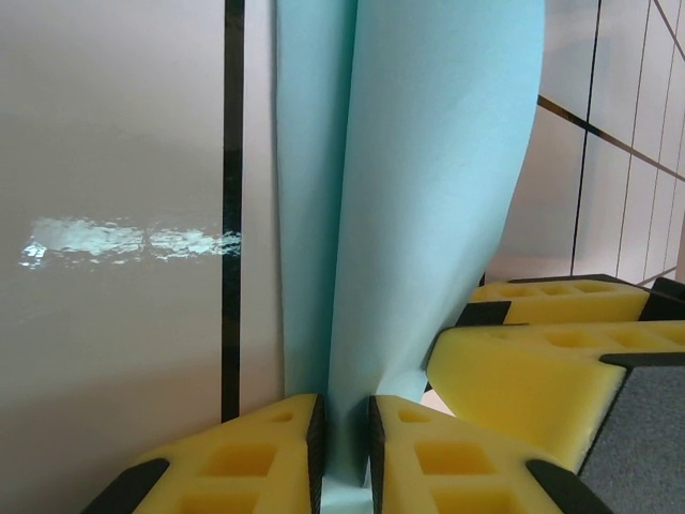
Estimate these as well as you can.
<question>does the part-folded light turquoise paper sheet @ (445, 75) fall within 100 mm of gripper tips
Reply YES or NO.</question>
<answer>YES</answer>
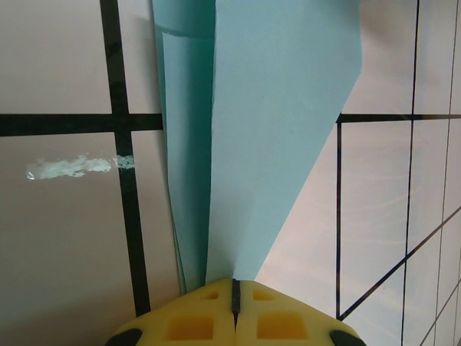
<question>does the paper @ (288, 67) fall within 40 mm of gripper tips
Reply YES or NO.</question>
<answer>NO</answer>
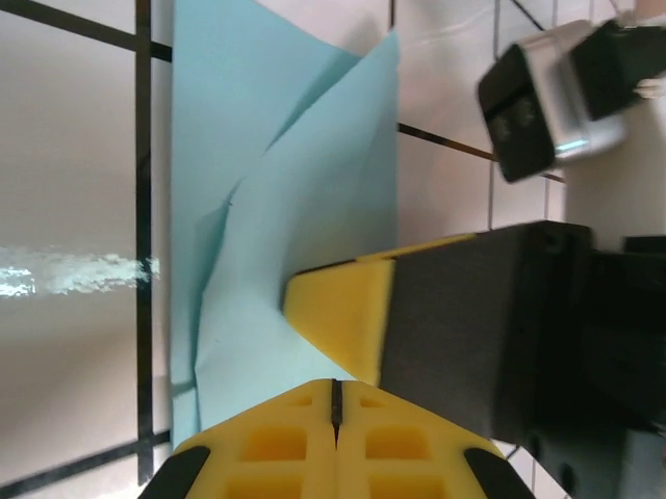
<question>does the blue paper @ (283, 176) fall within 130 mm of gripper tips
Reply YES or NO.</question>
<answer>YES</answer>
